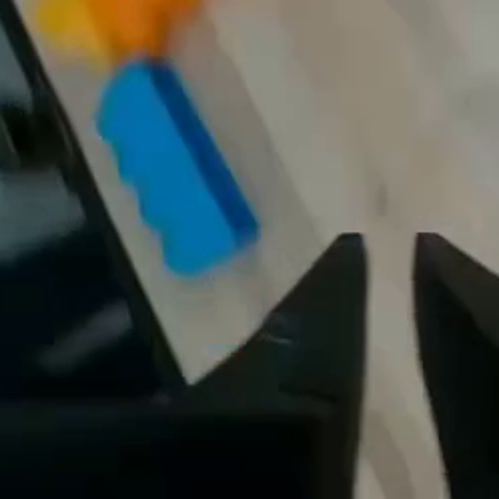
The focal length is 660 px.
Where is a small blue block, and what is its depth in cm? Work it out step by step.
Pixel: (175, 171)
Endpoints: (122, 71), (222, 262)
Size in the image = √((222 - 122)² + (262 - 71)²) = 216 px
Physical size ≈ 13.2 cm
Distance from the camera = focal length × physical size / size in the image = 660 × 13.2 / 216 = 40.3 cm
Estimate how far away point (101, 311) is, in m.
0.501
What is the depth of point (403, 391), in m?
0.367
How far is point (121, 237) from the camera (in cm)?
44.8
